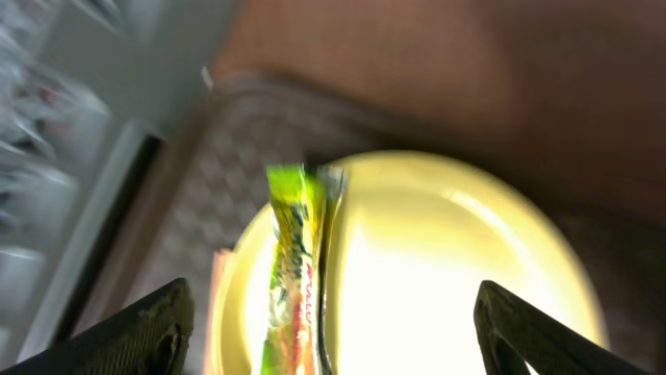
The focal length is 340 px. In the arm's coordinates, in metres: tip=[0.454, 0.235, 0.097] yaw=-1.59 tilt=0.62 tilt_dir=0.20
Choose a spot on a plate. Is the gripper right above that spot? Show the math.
Plate: pixel (438, 230)
Where the gripper would land: (357, 277)
Error right in the image ~ 0.045 m
Error up in the image ~ 0.027 m
Image right, in the arm's axes = (cos(yaw), sin(yaw)) = (cos(-1.59), sin(-1.59)) = (-0.019, -1.000)
Image up, in the arm's axes = (-sin(yaw), cos(yaw)) = (1.000, -0.019)
Move = error right * image right + error up * image up = 0.045 * (-0.019, -1.000) + 0.027 * (1.000, -0.019) = (0.026, -0.046) m
Target = tip + move = (0.454, 0.235) + (0.026, -0.046) = (0.480, 0.189) m
Length of the move = sqrt(0.026**2 + (-0.046)**2) = 0.053 m
Lined up (within 0.02 m)? 0.053 >= 0.02, so no
